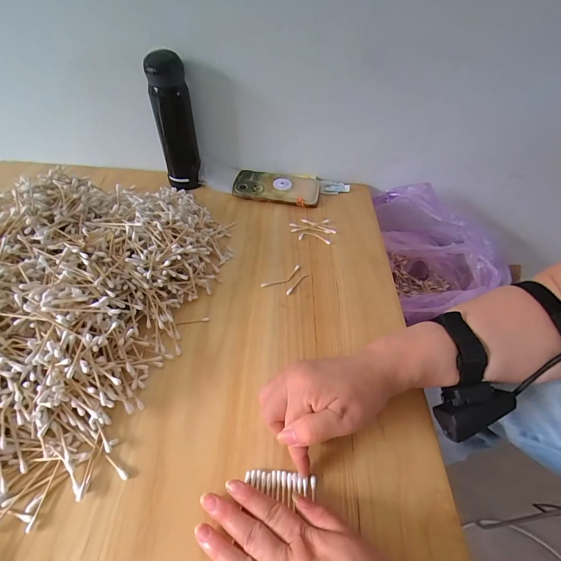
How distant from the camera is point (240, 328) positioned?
1.311 feet

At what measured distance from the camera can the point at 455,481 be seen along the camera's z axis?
768 millimetres

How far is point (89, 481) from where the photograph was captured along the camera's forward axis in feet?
0.914

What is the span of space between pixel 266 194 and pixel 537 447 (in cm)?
53.4

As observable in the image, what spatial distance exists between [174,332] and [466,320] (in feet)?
1.063

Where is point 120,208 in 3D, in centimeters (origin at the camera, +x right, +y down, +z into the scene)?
(-22.4, -10.1, 44.5)

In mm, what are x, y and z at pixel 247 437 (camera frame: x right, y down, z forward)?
(-33, 153, 310)

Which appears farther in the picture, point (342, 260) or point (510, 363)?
point (342, 260)

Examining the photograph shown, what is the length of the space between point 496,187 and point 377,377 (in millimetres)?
630

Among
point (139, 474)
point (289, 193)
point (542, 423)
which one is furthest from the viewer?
point (289, 193)

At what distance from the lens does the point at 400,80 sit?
1.408 feet

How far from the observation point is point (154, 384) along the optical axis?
13.54 inches

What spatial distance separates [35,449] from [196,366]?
15.6cm

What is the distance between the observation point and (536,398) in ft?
1.122

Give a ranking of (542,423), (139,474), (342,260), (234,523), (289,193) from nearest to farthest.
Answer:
(234,523)
(139,474)
(542,423)
(342,260)
(289,193)

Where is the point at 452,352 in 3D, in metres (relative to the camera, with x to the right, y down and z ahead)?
(0.160, 0.067, 0.294)

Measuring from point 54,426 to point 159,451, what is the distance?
10.4 cm

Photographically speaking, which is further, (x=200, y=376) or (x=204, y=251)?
(x=204, y=251)

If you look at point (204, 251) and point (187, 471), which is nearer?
point (187, 471)

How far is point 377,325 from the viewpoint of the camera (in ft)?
1.355

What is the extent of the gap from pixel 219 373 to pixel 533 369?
31.4cm

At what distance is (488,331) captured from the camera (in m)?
0.305

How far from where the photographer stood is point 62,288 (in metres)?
0.337
